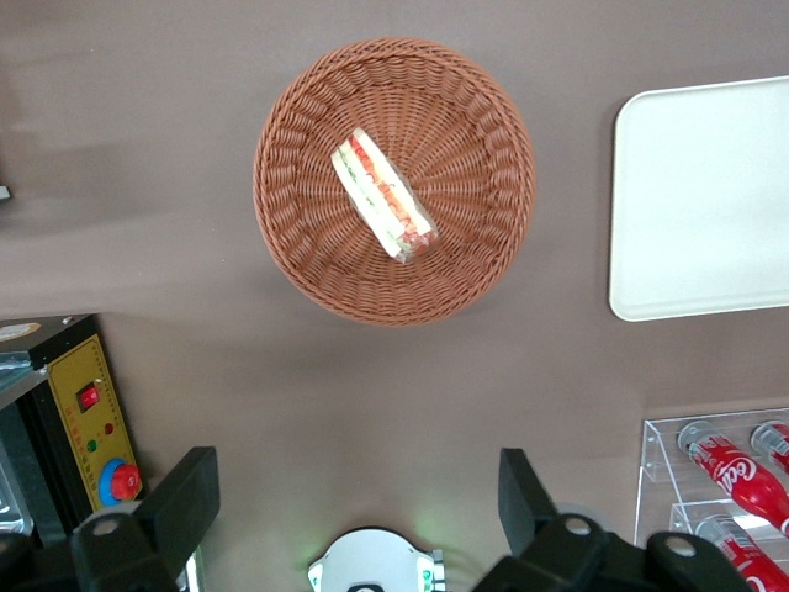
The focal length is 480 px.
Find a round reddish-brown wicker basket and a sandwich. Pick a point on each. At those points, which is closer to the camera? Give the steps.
Round reddish-brown wicker basket: pixel (296, 247), depth ≈ 53.7 cm
Sandwich: pixel (384, 197), depth ≈ 45.7 cm
Compare the depths: 45.7 < 53.7
Closer: sandwich
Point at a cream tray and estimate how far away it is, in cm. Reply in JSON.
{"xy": [702, 197], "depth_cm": 55.7}
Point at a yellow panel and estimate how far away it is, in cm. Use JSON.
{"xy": [91, 419], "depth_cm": 56.4}
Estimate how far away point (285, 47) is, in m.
0.505
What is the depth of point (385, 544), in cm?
66.7
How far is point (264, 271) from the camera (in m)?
0.579
